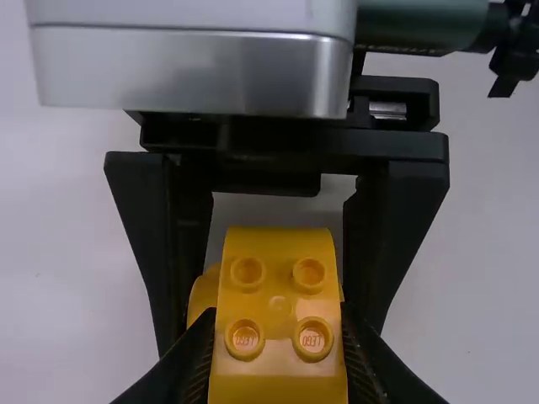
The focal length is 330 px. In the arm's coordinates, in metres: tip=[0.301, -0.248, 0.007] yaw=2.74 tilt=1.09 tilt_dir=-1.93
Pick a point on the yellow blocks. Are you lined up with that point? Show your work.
Yellow blocks: pixel (279, 311)
Spot straight below the gripper: (278, 324)
Offset right in the picture ≈ 0.001 m
Offset up in the picture ≈ -0.001 m
Picture right, in the arm's axes = (cos(yaw), sin(yaw)) = (cos(2.74), sin(2.74)) = (-0.920, 0.391)
Picture up, in the arm's axes = (-sin(yaw), cos(yaw)) = (-0.391, -0.920)
Move = offset right * picture right + offset up * picture up = 0.001 * (-0.920, 0.391) + (-0.001) * (-0.391, -0.920) = (-0.001, 0.001) m
Target = tip + move = (0.301, -0.248) + (-0.001, 0.001) = (0.300, -0.247) m
Distance to move = sqrt((-0.001)^2 + 0.001^2) = 0.001 m
Lined up (within 0.02 m)? 0.001 < 0.02, so yes
